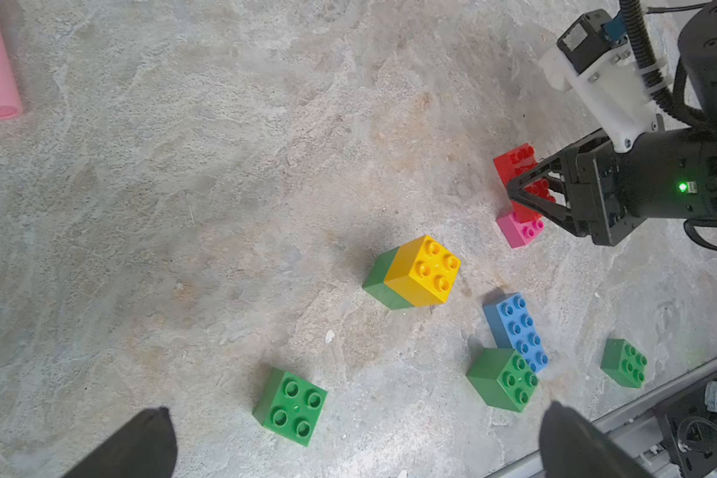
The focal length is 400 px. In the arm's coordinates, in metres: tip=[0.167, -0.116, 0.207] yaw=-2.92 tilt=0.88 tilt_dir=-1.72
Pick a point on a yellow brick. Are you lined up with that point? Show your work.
Yellow brick: pixel (424, 269)
Going straight down, the gripper lands at: (243, 373)
Gap right in the image ≈ 0.098 m
Gap up in the image ≈ 0.058 m
Image right, in the arm's axes = (cos(yaw), sin(yaw)) = (cos(-2.92), sin(-2.92)) = (-0.976, -0.220)
Image up, in the arm's axes = (-sin(yaw), cos(yaw)) = (0.220, -0.976)
Move = gap right * image right + gap up * image up = 0.098 * (-0.976, -0.220) + 0.058 * (0.220, -0.976) = (-0.083, -0.078) m
New position = tip + move = (0.167, -0.116) + (-0.083, -0.078) = (0.084, -0.194) m
Length of the move = sqrt((-0.083)^2 + (-0.078)^2) = 0.114 m
Lined up (within 0.02 m)? 0.114 >= 0.02, so no
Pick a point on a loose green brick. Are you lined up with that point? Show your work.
Loose green brick: pixel (290, 405)
Going straight down, the gripper lands at: (243, 373)
Gap right in the image ≈ 0.024 m
Gap up in the image ≈ -0.016 m
Image right, in the arm's axes = (cos(yaw), sin(yaw)) = (cos(-2.92), sin(-2.92)) = (-0.976, -0.220)
Image up, in the arm's axes = (-sin(yaw), cos(yaw)) = (0.220, -0.976)
Move = gap right * image right + gap up * image up = 0.024 * (-0.976, -0.220) + (-0.016) * (0.220, -0.976) = (-0.027, 0.010) m
New position = tip + move = (0.167, -0.116) + (-0.027, 0.010) = (0.140, -0.106) m
Length of the move = sqrt((-0.027)^2 + 0.010^2) = 0.029 m
Lined up (within 0.02 m)? 0.029 >= 0.02, so no
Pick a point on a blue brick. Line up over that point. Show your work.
Blue brick: pixel (517, 328)
Going straight down, the gripper lands at: (243, 373)
Gap right in the image ≈ 0.223 m
Gap up in the image ≈ 0.027 m
Image right, in the arm's axes = (cos(yaw), sin(yaw)) = (cos(-2.92), sin(-2.92)) = (-0.976, -0.220)
Image up, in the arm's axes = (-sin(yaw), cos(yaw)) = (0.220, -0.976)
Move = gap right * image right + gap up * image up = 0.223 * (-0.976, -0.220) + 0.027 * (0.220, -0.976) = (-0.212, -0.075) m
New position = tip + move = (0.167, -0.116) + (-0.212, -0.075) = (-0.045, -0.191) m
Length of the move = sqrt((-0.212)^2 + (-0.075)^2) = 0.225 m
Lined up to begin with (within 0.02 m)? 0.225 >= 0.02, so no
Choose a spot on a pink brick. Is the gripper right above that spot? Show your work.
Pink brick: pixel (519, 229)
Going straight down, the gripper lands at: (243, 373)
Gap right in the image ≈ 0.241 m
Gap up in the image ≈ 0.110 m
Image right, in the arm's axes = (cos(yaw), sin(yaw)) = (cos(-2.92), sin(-2.92)) = (-0.976, -0.220)
Image up, in the arm's axes = (-sin(yaw), cos(yaw)) = (0.220, -0.976)
Move = gap right * image right + gap up * image up = 0.241 * (-0.976, -0.220) + 0.110 * (0.220, -0.976) = (-0.211, -0.160) m
New position = tip + move = (0.167, -0.116) + (-0.211, -0.160) = (-0.044, -0.276) m
Length of the move = sqrt((-0.211)^2 + (-0.160)^2) = 0.265 m
Lined up (within 0.02 m)? 0.265 >= 0.02, so no
